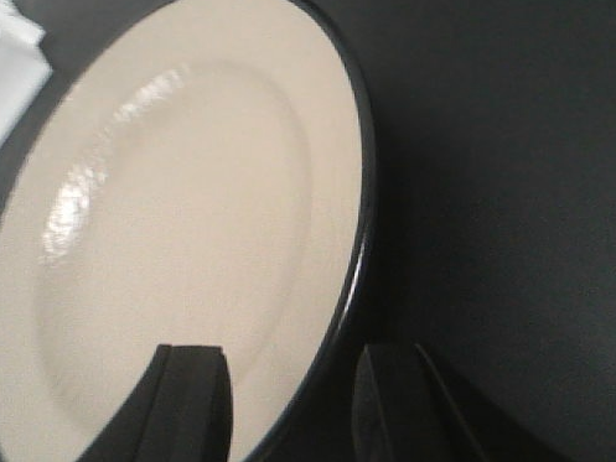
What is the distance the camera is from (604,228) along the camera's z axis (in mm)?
193

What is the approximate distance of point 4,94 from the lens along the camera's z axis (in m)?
0.44

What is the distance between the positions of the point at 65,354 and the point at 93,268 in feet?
0.14

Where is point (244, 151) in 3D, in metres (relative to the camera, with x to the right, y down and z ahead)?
(-0.026, -0.033, 0.254)

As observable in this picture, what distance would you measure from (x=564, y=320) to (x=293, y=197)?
10.1 cm

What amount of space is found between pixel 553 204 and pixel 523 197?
10 millimetres

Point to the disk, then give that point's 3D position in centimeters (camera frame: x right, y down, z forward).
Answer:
(181, 233), at (-5.5, 0.1, 26.5)

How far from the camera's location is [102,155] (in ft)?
0.99

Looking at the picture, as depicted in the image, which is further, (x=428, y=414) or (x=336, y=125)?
(x=336, y=125)

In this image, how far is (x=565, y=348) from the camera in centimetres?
18.6

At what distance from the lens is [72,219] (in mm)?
301

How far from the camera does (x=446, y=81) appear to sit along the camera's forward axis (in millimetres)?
241

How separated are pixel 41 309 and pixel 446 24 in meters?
0.22

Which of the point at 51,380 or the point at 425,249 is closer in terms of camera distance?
the point at 425,249

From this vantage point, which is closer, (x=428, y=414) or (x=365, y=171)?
(x=428, y=414)

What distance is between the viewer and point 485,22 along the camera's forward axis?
0.787 feet

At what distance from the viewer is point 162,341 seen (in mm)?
247

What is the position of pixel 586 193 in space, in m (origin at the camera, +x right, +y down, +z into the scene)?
(0.088, -0.012, 0.199)
